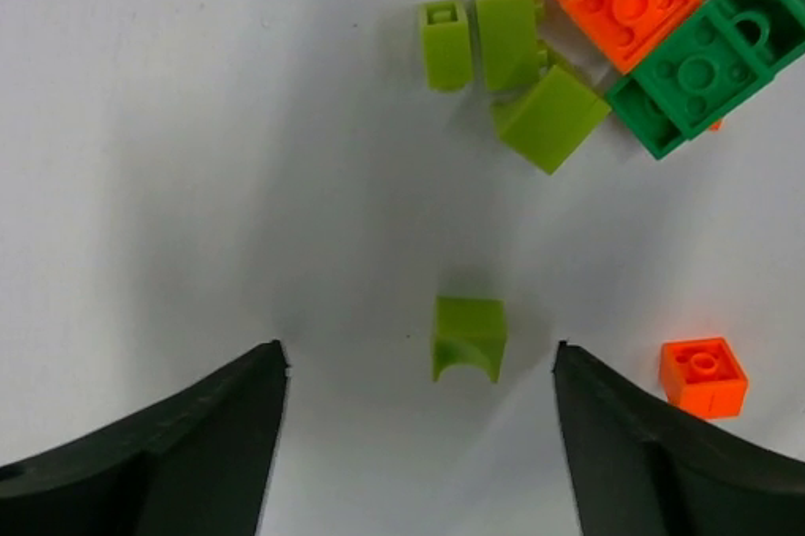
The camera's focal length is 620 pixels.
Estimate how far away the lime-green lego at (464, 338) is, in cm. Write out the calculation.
Actual size ≈ 1.7 cm
Edge pixels: (432, 338), (506, 340)
Apparent size = √((506 - 432)² + (340 - 338)²) = 74 px
Depth = focal length · actual size / apparent size = 620 · 1.7 / 74 = 14.2 cm
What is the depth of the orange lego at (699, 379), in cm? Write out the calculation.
Actual size ≈ 2.0 cm
Edge pixels: (662, 383), (745, 375)
Apparent size = √((745 - 662)² + (383 - 375)²) = 83 px
Depth = focal length · actual size / apparent size = 620 · 2.0 / 83 = 14.9 cm
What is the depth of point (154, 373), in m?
0.159
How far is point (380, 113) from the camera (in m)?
0.120
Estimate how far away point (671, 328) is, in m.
0.155
